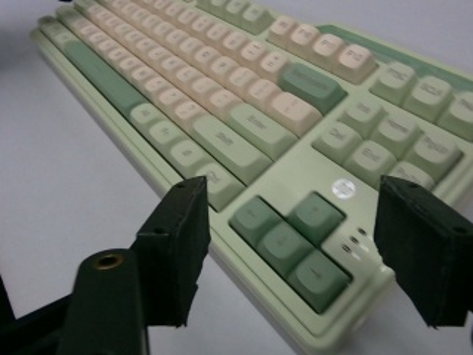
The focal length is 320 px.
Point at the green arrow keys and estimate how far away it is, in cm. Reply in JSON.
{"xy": [287, 241], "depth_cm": 13.1}
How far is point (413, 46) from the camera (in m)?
0.230
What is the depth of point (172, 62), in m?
0.217
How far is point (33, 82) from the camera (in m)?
0.287
